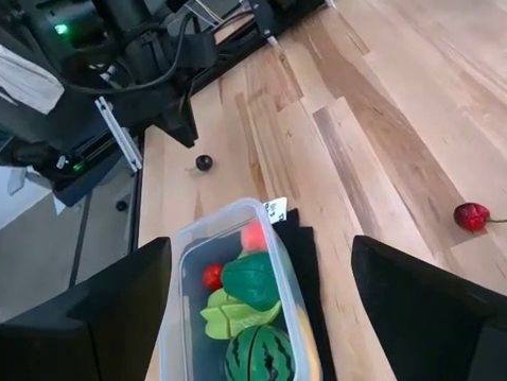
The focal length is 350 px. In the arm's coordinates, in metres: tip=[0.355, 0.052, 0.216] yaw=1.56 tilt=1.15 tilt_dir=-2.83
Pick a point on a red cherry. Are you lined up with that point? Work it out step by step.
Red cherry: at (211, 270)
Where the gripper would land if it went straight down: (425, 375)
Gap right in the picture ~ -0.162 m
Gap up in the picture ~ 0.108 m
Picture right, in the arm's axes = (cos(yaw), sin(yaw)) = (cos(1.56), sin(1.56)) = (0.011, 1.000)
Picture up, in the arm's axes = (-sin(yaw), cos(yaw)) = (-1.000, 0.011)
Move = gap right * picture right + gap up * picture up = -0.162 * (0.011, 1.000) + 0.108 * (-1.000, 0.011) = (-0.110, -0.161) m
New position = tip + move = (0.355, 0.052) + (-0.110, -0.161) = (0.245, -0.109) m
Length of the move = sqrt((-0.110)**2 + (-0.161)**2) = 0.195 m
Lined up (within 0.02 m)? 0.195 >= 0.02, so no
